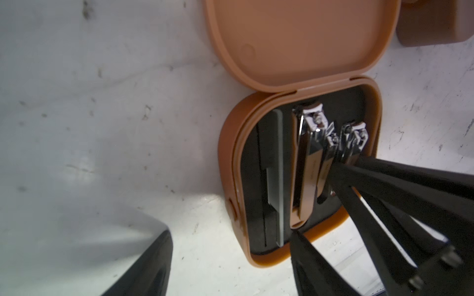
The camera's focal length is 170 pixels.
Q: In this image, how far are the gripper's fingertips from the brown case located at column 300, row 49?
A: 10.0 cm
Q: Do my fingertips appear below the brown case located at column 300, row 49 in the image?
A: yes
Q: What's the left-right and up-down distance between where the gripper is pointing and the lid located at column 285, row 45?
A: 2.4 cm to the right and 9.2 cm up
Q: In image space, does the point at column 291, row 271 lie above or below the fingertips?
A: below
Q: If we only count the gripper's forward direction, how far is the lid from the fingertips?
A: 2.5 cm
